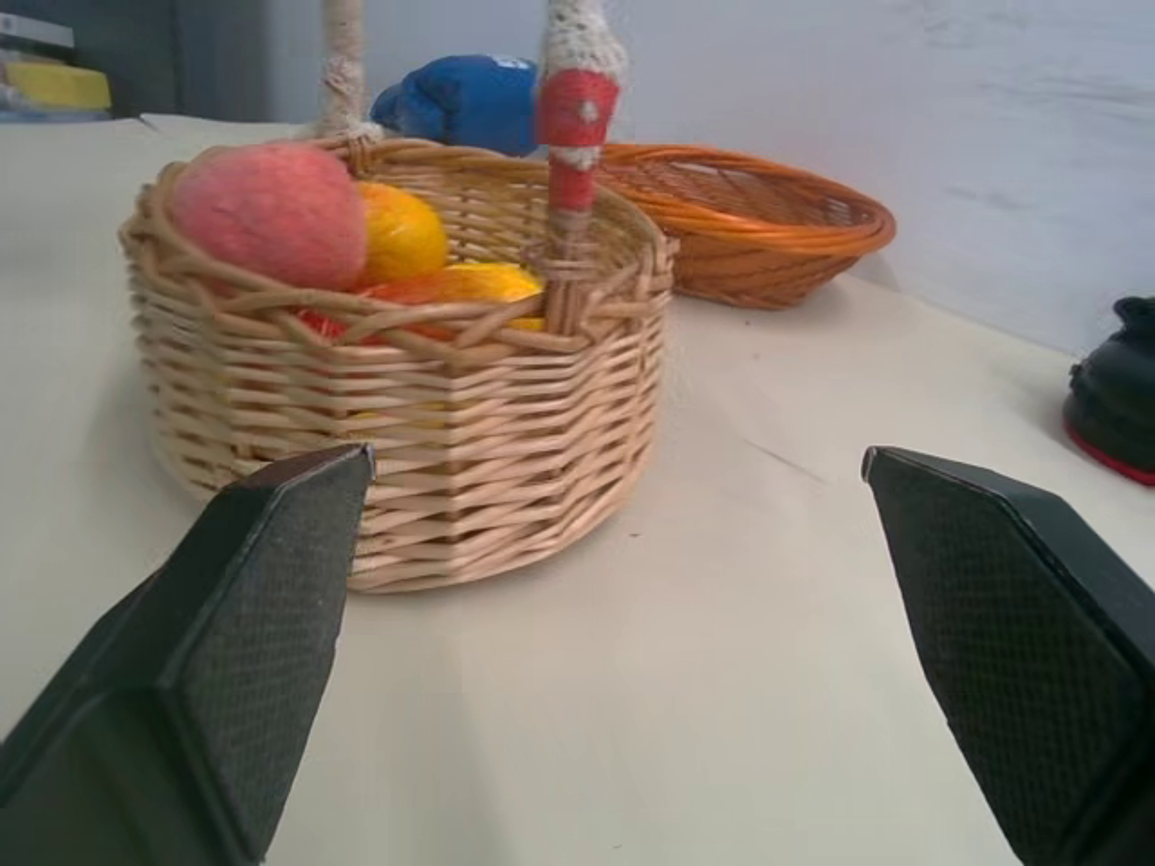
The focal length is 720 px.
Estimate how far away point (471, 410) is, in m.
0.20
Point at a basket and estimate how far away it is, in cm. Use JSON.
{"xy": [511, 433], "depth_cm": 20.8}
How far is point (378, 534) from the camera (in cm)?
21.6
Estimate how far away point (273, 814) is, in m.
0.07
